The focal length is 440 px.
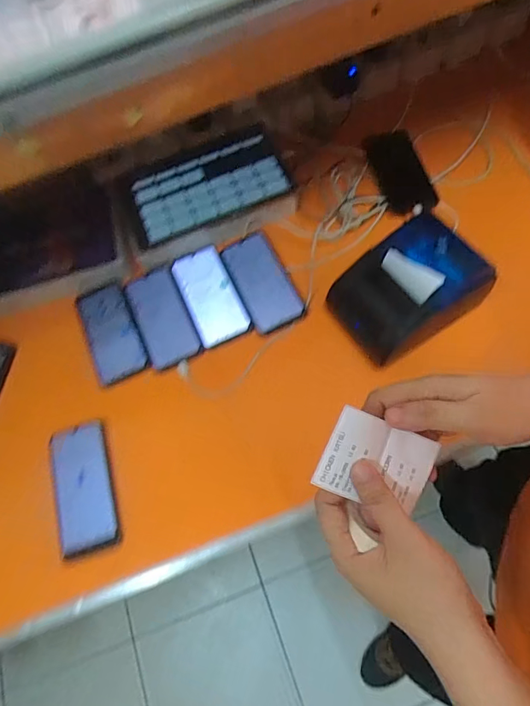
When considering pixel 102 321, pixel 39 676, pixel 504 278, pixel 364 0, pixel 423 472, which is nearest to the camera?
pixel 423 472

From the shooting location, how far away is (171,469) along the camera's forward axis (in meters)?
0.60

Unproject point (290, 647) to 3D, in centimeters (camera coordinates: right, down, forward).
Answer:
(7.5, 85.0, 125.5)

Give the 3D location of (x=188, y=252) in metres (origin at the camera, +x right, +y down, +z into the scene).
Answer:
(-0.123, -0.161, 0.702)

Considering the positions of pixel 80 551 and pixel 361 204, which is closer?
pixel 80 551

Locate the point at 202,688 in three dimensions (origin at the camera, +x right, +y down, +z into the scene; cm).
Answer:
(-17.8, 96.4, 125.1)

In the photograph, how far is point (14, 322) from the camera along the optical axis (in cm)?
69.2

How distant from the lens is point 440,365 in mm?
915

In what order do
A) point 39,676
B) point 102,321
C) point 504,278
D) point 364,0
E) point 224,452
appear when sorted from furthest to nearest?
point 39,676, point 504,278, point 102,321, point 224,452, point 364,0

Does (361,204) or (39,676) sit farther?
(39,676)

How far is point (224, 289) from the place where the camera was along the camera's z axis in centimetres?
67.1

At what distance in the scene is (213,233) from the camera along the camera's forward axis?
694 millimetres

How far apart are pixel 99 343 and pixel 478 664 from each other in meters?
0.59

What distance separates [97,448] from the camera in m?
0.61

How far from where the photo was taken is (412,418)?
314 millimetres

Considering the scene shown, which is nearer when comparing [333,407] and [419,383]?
[419,383]

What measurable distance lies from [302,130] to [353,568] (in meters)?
0.72

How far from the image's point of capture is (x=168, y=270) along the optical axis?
698 mm

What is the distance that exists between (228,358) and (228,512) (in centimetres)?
21.0

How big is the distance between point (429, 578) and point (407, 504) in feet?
0.19

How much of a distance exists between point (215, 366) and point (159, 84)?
1.166ft

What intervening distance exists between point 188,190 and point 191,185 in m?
0.01

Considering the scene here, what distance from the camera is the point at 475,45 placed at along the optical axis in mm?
756
